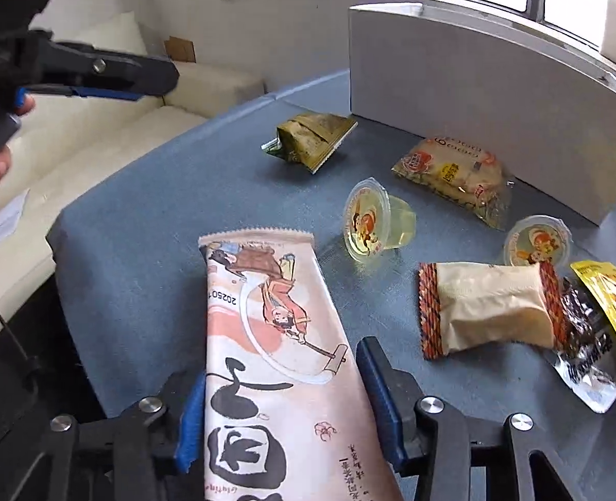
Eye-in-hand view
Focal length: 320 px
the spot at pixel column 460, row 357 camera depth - 147 millimetres
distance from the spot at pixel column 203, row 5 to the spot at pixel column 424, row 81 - 920 millimetres
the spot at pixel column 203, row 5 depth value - 752 millimetres
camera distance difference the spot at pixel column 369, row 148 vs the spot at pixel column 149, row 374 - 128 millimetres
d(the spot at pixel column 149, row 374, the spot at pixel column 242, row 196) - 148 millimetres
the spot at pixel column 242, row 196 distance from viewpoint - 241 millimetres
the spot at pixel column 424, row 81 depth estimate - 243 millimetres
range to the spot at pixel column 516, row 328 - 130 millimetres
